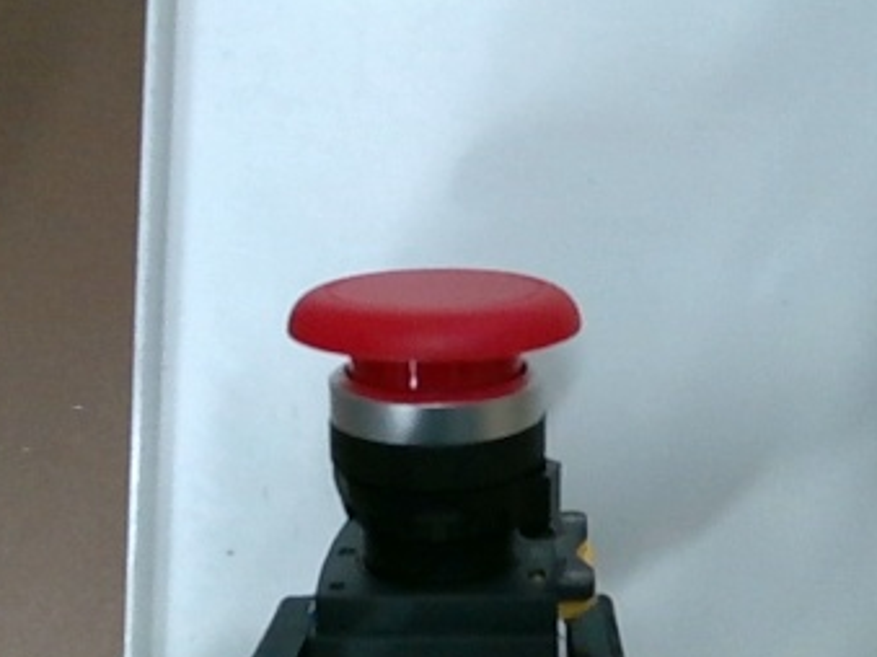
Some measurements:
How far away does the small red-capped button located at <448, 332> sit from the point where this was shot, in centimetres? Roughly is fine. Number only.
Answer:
13
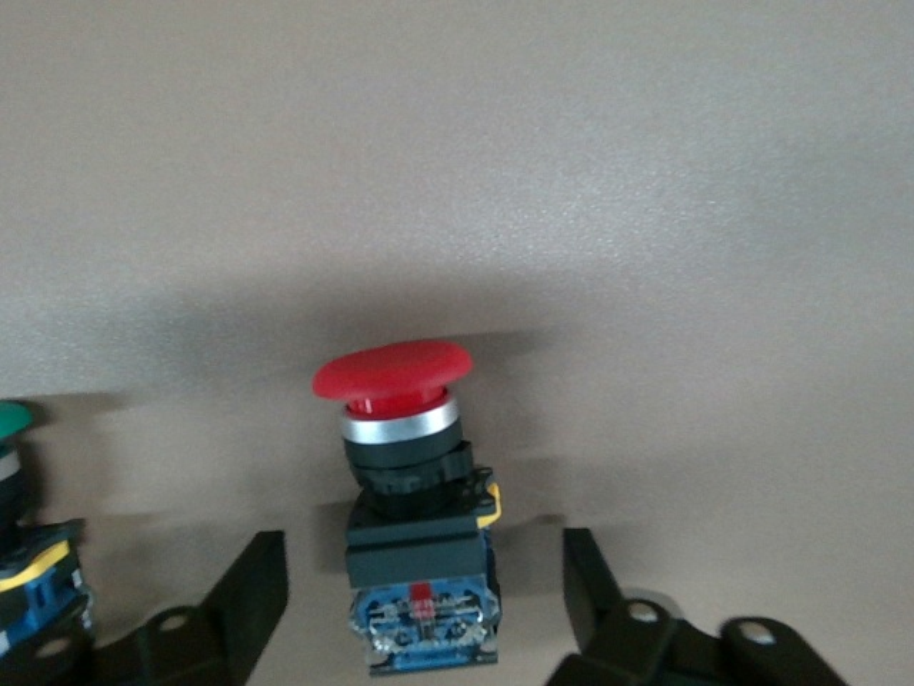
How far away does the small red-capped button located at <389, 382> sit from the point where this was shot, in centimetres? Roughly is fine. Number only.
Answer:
13
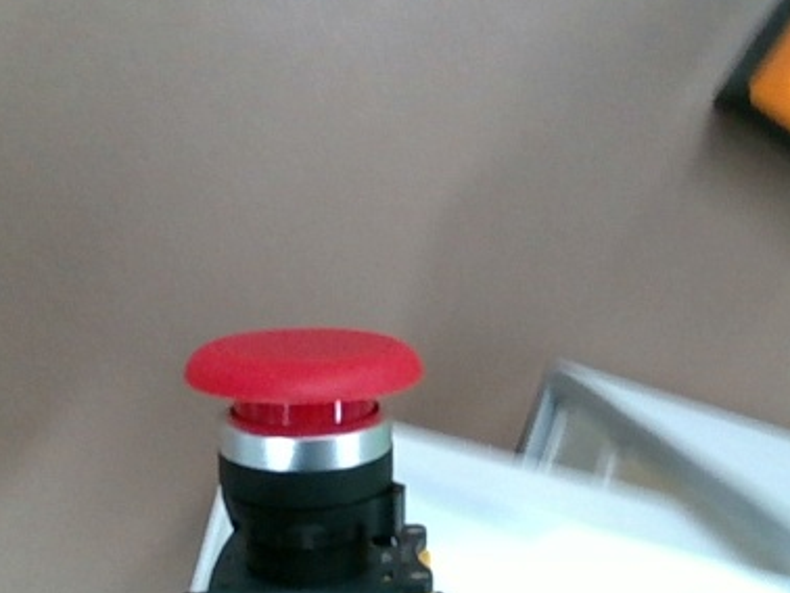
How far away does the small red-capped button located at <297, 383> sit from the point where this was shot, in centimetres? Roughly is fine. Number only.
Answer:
13
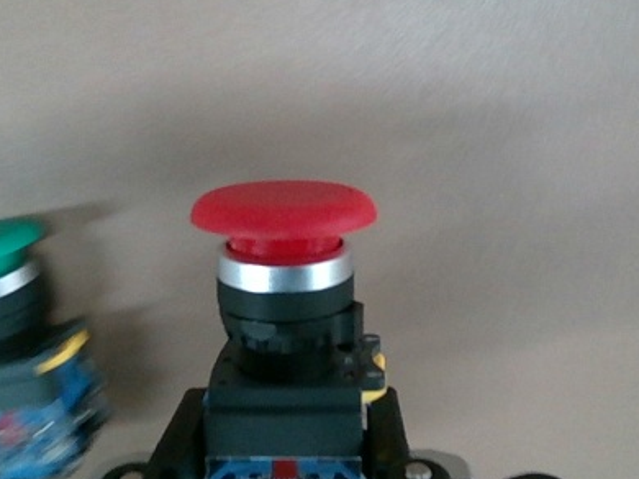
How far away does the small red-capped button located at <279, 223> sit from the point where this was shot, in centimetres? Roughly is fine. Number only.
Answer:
13
